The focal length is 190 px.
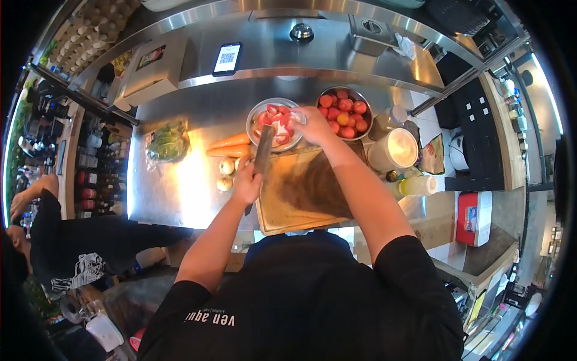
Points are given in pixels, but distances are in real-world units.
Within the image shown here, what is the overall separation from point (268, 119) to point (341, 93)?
0.314 m

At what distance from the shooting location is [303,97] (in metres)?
0.845

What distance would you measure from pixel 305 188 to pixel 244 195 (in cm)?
25.4

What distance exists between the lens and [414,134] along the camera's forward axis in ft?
2.268

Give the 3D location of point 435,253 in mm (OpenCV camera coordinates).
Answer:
(1627, 797, 1383)

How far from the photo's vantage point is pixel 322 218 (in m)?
0.678

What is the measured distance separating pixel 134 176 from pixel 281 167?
747 millimetres

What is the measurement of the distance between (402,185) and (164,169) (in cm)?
105.1

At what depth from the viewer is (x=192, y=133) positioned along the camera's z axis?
1.748m

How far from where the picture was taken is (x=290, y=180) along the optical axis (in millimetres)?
681

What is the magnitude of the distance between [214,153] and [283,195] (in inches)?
12.78

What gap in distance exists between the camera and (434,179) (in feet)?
1.637

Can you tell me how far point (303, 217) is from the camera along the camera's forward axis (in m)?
0.672

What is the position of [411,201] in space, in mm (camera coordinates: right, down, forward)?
(571, 95, 688)

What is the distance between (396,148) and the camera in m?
0.674

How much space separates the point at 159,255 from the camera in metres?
1.177

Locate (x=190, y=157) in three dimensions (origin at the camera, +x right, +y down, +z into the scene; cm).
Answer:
(-101.3, -23.6, 180.1)
